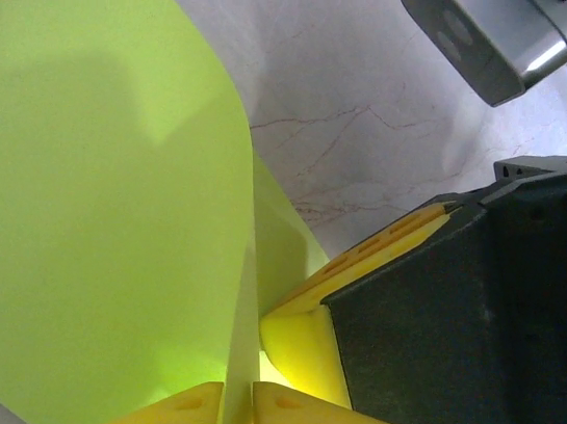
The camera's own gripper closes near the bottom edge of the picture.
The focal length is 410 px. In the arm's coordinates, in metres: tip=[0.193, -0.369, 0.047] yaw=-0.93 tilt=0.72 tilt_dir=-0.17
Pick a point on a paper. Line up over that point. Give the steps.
Paper: pixel (80, 188)
Spot straight below the gripper: (239, 404)
Offset right in the image ≈ -0.030 m
Offset up in the image ≈ 0.051 m
Image right, in the arm's axes = (cos(yaw), sin(yaw)) = (cos(-0.93), sin(-0.93)) = (0.598, -0.802)
Image up, in the arm's axes = (-sin(yaw), cos(yaw)) = (0.802, 0.598)
Move = offset right × image right + offset up × image up = -0.030 × (0.598, -0.802) + 0.051 × (0.802, 0.598) = (0.023, 0.055) m
Target = tip + move = (0.193, -0.369) + (0.023, 0.055) = (0.216, -0.314) m
Length of the move = √(0.023² + 0.055²) = 0.060 m
Lined up before moving (within 0.02 m)? 0.060 ≥ 0.02, so no
